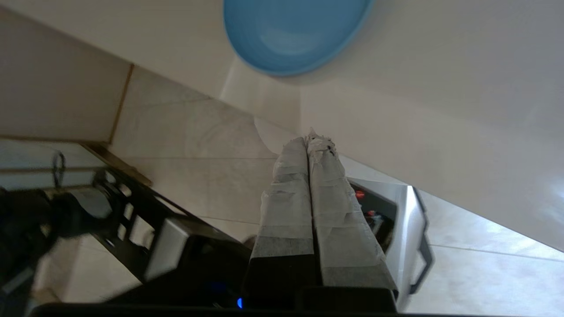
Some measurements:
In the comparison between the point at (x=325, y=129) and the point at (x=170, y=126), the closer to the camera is the point at (x=325, y=129).
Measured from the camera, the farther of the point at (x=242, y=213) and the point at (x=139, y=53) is the point at (x=242, y=213).
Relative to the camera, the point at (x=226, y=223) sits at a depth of 162 centimeters.
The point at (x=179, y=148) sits 177 centimeters from the camera.
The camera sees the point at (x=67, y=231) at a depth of 46 centimeters.
